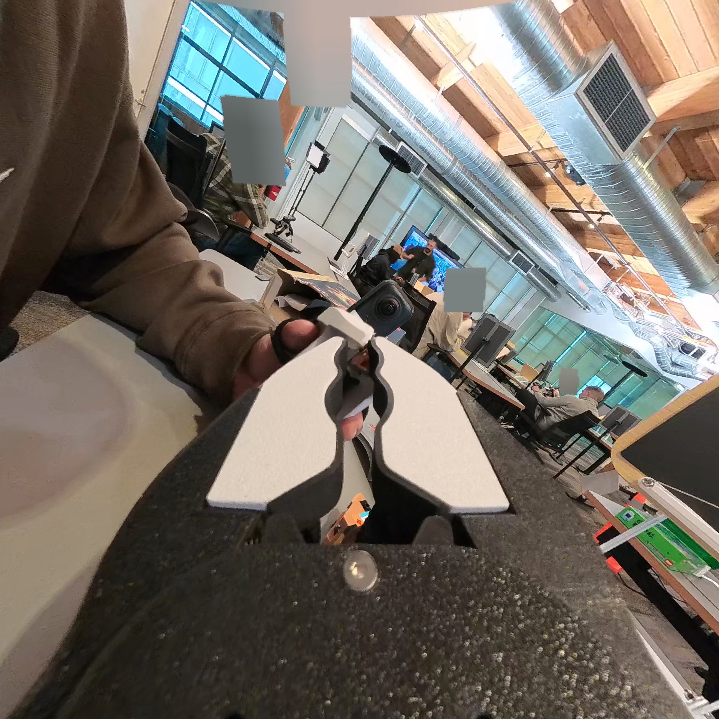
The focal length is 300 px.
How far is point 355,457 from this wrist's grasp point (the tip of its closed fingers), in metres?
0.24

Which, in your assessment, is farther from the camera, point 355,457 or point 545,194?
point 545,194

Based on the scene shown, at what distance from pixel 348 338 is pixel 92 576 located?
0.17 metres

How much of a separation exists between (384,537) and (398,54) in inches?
201.91

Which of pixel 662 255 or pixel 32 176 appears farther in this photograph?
pixel 662 255

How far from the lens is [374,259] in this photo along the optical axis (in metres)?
4.23

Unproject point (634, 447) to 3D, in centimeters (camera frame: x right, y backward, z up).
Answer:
(40.7, -44.6, -13.0)

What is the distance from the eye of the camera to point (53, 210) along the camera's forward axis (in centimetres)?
22.3

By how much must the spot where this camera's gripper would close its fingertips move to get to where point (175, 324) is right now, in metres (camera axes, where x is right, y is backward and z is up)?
(-0.178, -0.148, 0.025)

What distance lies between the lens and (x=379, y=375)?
10.2 cm

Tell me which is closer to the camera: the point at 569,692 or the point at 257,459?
the point at 569,692

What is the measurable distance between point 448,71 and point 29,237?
16.504 feet

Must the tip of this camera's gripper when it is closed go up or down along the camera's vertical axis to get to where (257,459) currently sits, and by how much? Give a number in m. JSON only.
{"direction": "down", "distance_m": 0.032}

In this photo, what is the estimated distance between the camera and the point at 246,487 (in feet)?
0.22

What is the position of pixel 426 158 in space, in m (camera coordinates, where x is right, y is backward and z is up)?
(1.105, -4.986, 3.315)

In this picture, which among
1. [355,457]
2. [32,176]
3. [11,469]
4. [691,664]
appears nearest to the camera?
[11,469]

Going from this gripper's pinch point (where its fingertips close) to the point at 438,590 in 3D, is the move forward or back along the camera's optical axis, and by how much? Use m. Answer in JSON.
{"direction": "back", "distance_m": 0.097}

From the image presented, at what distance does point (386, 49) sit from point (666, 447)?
4.93 m

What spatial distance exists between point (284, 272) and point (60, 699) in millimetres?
570

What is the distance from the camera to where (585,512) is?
11.527 feet

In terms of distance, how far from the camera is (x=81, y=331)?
0.897 feet

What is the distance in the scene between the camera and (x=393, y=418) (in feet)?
0.28

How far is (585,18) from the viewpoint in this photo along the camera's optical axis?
2438mm

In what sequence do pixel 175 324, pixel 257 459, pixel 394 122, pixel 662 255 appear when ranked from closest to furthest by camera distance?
pixel 257 459 → pixel 175 324 → pixel 662 255 → pixel 394 122

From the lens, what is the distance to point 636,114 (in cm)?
213.8

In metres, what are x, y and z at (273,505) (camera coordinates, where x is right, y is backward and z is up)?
(-0.018, -0.063, -0.031)

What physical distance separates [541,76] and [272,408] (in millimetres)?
3094
